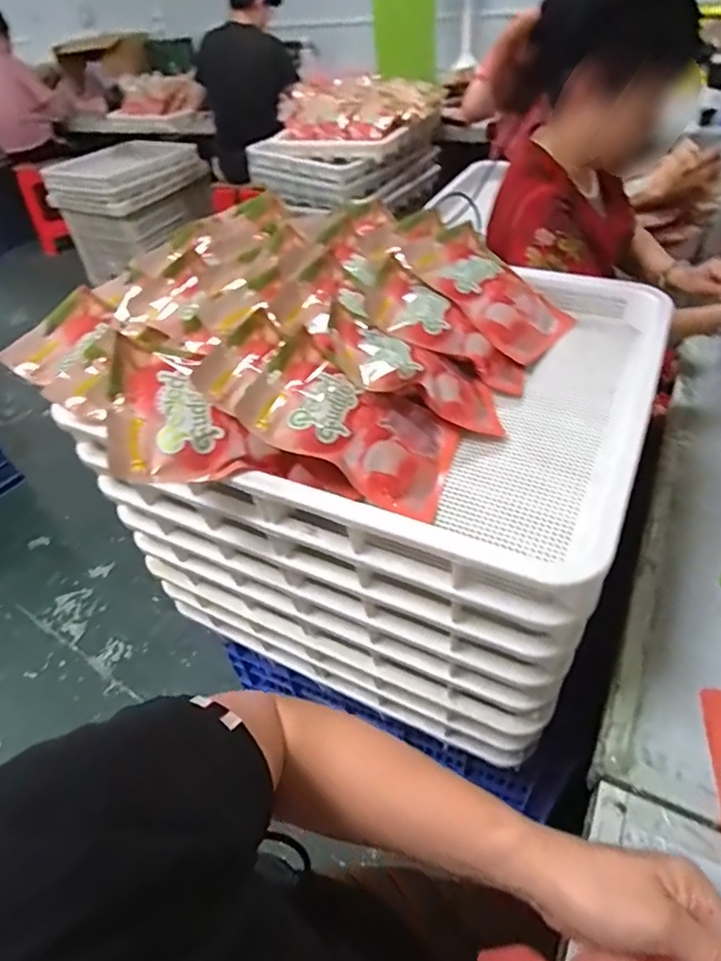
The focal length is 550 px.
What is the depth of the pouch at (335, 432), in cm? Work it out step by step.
Edge pixels: (246, 389), (438, 499)
Physical size ≈ 22.5 cm
Size in pixels = √((438 - 246)² + (499 - 389)²) = 221 px
Depth = focal length × physical size / size in pixels = 550 × 22.5 / 221 = 56.0 cm
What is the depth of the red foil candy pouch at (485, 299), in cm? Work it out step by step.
Edge pixels: (400, 227), (541, 357)
Physical size ≈ 25.0 cm
Size in pixels = √((541 - 400)² + (357 - 227)²) = 192 px
Depth = focal length × physical size / size in pixels = 550 × 25.0 / 192 = 71.6 cm
